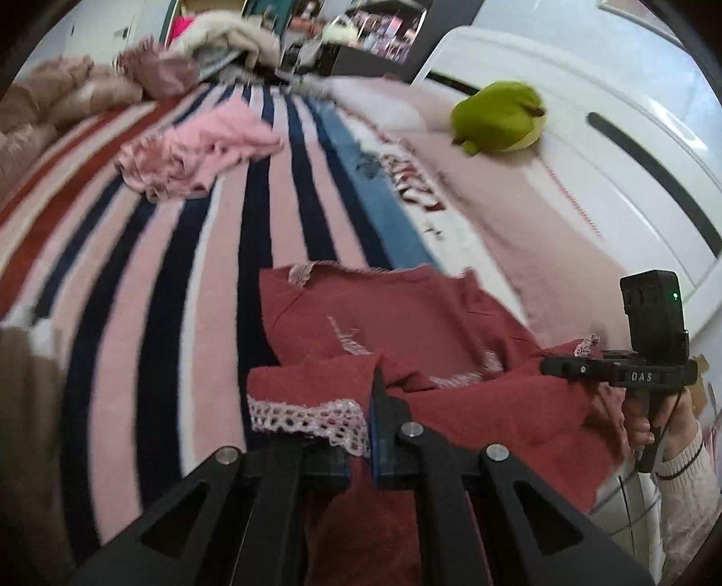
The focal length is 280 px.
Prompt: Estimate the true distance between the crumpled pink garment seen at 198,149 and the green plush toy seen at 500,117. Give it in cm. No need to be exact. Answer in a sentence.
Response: The segment joining the crumpled pink garment seen at 198,149 and the green plush toy seen at 500,117 has a length of 60 cm.

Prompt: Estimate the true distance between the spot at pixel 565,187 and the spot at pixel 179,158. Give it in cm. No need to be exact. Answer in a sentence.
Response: The segment joining the spot at pixel 565,187 and the spot at pixel 179,158 has a length of 86 cm.

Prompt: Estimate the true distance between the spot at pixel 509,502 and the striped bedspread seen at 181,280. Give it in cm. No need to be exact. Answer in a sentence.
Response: The segment joining the spot at pixel 509,502 and the striped bedspread seen at 181,280 has a length of 24 cm.

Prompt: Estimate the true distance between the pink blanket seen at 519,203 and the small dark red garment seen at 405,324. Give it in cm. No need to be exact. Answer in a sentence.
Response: The segment joining the pink blanket seen at 519,203 and the small dark red garment seen at 405,324 has a length of 37 cm.

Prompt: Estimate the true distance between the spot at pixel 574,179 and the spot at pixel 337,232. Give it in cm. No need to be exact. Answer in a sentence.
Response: The segment joining the spot at pixel 574,179 and the spot at pixel 337,232 has a length of 70 cm.

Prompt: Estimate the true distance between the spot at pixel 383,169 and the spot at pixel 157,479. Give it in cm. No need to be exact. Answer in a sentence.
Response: The segment joining the spot at pixel 383,169 and the spot at pixel 157,479 has a length of 53 cm.

